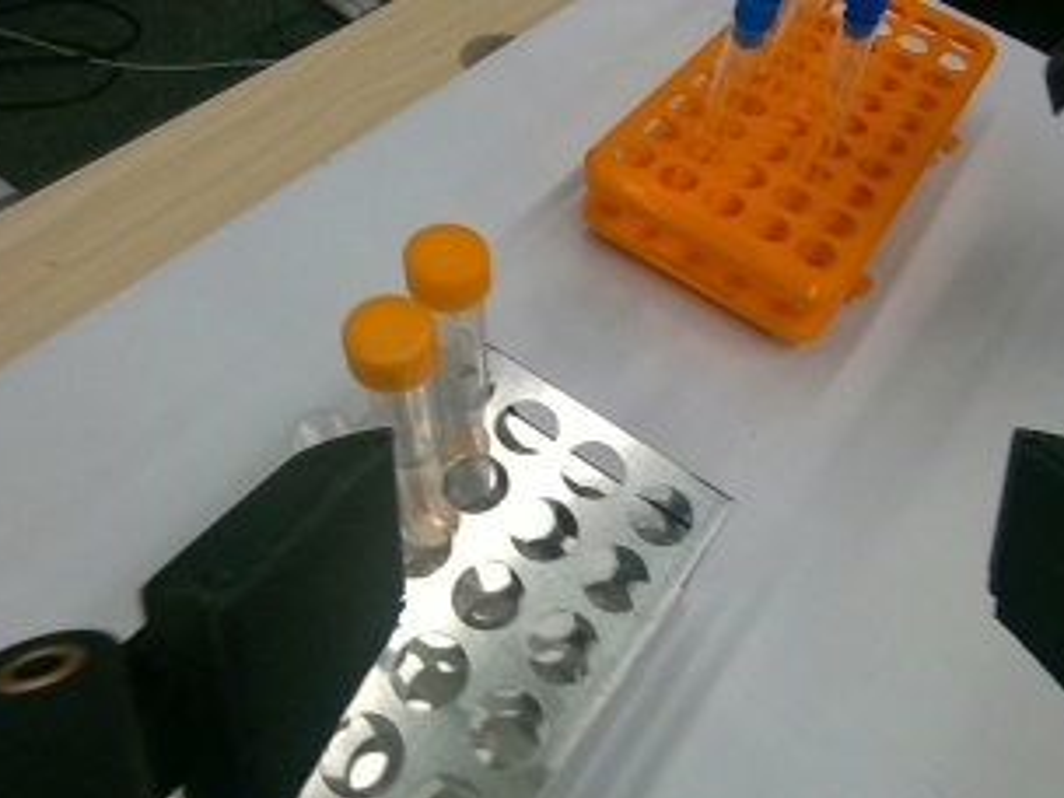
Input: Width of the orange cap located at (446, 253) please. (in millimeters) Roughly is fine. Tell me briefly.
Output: About 19 mm, judging by the image.
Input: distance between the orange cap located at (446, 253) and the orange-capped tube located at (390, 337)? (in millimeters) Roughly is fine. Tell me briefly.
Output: approx 27 mm
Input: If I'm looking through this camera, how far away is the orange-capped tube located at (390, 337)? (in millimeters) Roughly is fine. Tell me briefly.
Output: Roughly 170 mm from the viewpoint.
